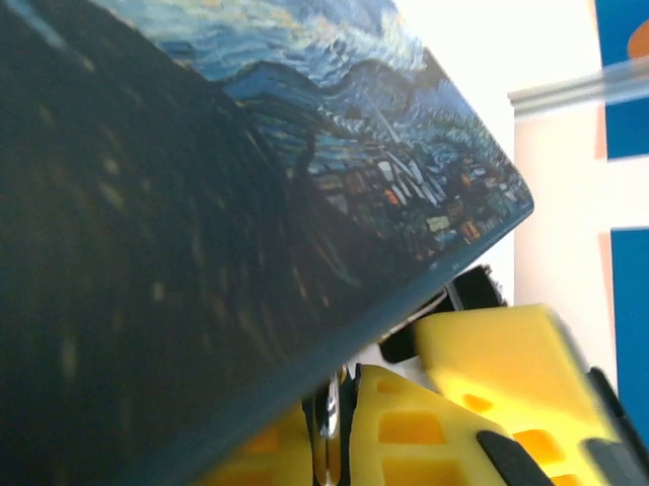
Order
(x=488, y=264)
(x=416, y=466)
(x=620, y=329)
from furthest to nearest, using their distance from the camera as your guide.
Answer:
1. (x=620, y=329)
2. (x=488, y=264)
3. (x=416, y=466)

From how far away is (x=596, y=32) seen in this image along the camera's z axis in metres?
0.547

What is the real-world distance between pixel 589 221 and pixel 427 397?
673 mm

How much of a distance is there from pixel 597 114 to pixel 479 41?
270 millimetres

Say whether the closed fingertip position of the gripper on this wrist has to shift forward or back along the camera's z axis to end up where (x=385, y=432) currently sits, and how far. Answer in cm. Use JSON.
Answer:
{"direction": "back", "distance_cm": 2.4}

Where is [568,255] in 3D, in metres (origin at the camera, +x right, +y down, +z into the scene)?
(0.382, 0.021, 0.622)

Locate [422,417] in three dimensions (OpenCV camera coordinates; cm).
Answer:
(1.7, 3.1, 6.9)

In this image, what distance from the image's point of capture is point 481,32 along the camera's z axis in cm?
55.4

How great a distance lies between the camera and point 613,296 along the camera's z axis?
578mm

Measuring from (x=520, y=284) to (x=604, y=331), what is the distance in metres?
0.131

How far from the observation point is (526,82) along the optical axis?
0.662 m

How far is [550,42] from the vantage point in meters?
0.567

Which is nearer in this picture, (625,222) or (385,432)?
(385,432)

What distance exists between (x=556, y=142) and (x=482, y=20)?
260 millimetres

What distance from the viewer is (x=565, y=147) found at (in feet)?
2.171

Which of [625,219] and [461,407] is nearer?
[461,407]

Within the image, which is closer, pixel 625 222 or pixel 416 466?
pixel 416 466

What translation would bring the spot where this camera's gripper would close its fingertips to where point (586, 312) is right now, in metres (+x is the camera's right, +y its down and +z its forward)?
(0.390, 0.070, 0.497)

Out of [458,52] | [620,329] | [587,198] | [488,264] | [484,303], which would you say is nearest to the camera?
[484,303]

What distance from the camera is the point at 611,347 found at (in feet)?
1.852

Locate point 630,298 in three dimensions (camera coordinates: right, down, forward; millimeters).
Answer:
(437, 80, 565)

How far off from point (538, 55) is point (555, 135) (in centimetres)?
14.5

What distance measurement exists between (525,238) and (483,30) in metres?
0.330

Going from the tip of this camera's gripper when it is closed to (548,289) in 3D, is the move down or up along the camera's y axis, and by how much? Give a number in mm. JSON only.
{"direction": "down", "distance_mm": 39}

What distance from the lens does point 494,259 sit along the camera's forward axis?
0.538 m

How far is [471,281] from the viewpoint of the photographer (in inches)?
7.25

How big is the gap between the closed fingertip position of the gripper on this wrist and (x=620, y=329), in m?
0.637
